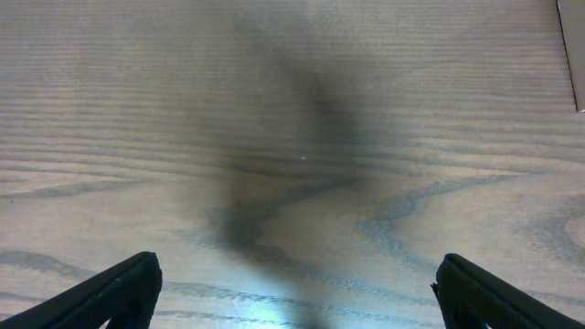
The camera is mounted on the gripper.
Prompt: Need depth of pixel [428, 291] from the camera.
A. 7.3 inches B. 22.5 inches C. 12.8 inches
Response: A

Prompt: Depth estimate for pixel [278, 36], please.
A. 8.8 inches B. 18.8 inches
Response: A

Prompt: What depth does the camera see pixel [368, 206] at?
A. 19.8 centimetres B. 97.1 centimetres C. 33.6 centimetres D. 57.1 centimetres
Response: A

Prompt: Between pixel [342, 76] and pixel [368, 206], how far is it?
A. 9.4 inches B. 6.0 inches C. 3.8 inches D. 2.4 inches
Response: C

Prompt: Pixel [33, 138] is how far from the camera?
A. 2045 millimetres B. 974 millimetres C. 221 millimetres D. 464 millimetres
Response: C

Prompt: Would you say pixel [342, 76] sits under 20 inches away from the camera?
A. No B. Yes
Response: B

